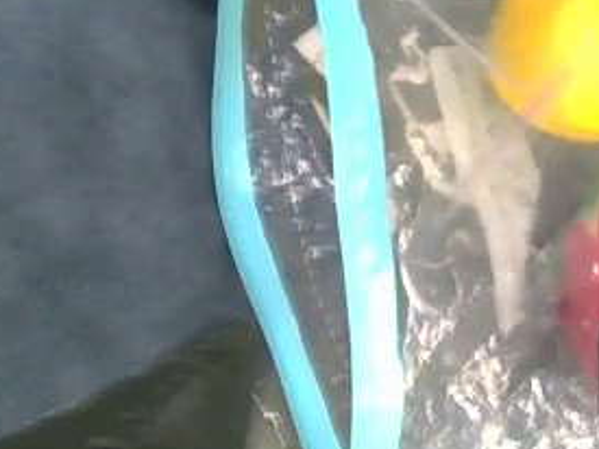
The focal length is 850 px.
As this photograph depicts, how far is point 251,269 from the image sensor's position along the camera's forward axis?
28.8cm

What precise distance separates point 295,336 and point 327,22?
10.5 cm

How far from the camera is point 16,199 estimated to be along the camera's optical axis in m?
0.270

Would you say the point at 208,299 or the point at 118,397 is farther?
the point at 208,299

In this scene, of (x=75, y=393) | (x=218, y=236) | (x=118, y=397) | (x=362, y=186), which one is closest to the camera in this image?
(x=118, y=397)

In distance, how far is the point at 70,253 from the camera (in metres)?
0.275

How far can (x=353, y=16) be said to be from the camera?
0.232 meters

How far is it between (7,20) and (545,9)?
180 millimetres

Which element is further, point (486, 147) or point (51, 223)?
point (486, 147)

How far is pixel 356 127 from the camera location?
0.754ft

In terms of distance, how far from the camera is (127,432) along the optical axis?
9.5 centimetres

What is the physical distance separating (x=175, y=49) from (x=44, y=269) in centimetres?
8.2

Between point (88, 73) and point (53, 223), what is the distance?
0.158ft

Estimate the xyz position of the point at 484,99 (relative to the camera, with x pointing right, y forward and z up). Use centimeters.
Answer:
(7.2, 32.3, 4.9)

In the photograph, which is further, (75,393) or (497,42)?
(497,42)

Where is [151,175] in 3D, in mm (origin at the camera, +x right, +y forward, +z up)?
(-47, 286, 16)

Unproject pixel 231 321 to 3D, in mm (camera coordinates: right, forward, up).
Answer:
(-22, 296, -33)

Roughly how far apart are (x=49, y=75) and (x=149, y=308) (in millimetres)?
78

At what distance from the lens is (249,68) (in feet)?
0.939

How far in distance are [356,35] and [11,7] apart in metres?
0.108

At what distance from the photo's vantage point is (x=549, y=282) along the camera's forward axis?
33.6 cm

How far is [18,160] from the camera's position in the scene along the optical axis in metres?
0.271

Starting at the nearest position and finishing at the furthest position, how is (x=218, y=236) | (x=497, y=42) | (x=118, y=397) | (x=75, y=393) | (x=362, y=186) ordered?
(x=118, y=397) < (x=362, y=186) < (x=75, y=393) < (x=218, y=236) < (x=497, y=42)
